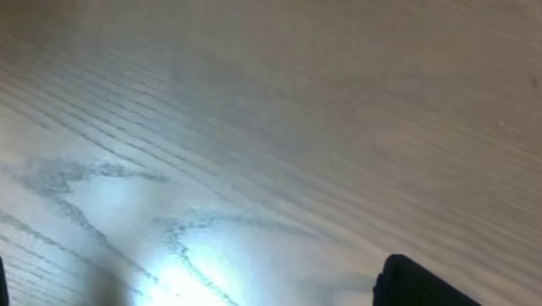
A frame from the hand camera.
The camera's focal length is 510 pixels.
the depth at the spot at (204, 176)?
About 350 mm.
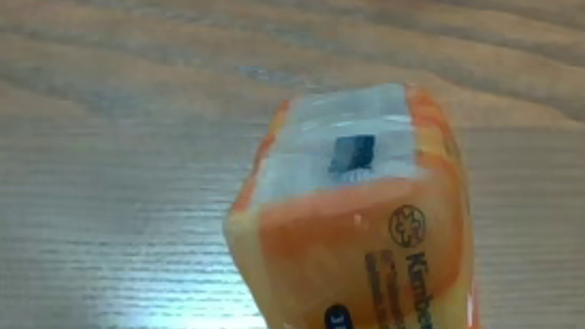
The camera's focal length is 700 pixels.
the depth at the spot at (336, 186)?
About 70 mm.
